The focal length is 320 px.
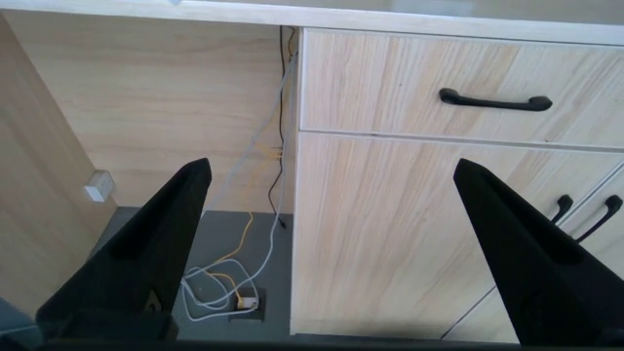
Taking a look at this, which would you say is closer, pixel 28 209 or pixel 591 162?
pixel 591 162

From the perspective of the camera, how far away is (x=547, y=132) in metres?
0.410

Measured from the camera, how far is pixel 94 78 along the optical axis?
2.979 ft

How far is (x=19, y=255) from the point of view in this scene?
2.933 ft

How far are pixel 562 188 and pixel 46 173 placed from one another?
1.232 metres

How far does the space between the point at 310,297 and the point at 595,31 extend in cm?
66.9

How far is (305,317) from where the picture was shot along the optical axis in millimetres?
855

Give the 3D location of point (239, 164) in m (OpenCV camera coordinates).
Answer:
(-0.251, -0.077, 1.125)

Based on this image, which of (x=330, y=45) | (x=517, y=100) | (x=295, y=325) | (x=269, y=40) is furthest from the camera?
(x=295, y=325)

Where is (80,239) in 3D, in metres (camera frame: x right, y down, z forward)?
(-0.785, 0.174, 1.111)

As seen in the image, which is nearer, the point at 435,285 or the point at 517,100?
the point at 517,100

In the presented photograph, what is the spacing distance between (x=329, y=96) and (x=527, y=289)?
0.317 metres

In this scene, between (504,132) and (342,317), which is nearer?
(504,132)

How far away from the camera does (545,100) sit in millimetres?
367

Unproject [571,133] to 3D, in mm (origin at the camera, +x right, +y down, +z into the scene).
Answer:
(322, -68, 410)

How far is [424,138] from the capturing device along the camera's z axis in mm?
420

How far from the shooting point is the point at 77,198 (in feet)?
3.544

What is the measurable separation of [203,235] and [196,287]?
0.197 meters

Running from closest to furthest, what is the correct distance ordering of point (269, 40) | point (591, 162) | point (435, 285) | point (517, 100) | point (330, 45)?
point (330, 45) < point (517, 100) < point (591, 162) < point (435, 285) < point (269, 40)

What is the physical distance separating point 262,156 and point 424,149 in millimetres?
736

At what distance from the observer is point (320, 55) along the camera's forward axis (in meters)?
0.340

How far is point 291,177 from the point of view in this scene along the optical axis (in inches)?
45.93

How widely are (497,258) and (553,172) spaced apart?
1.491 feet
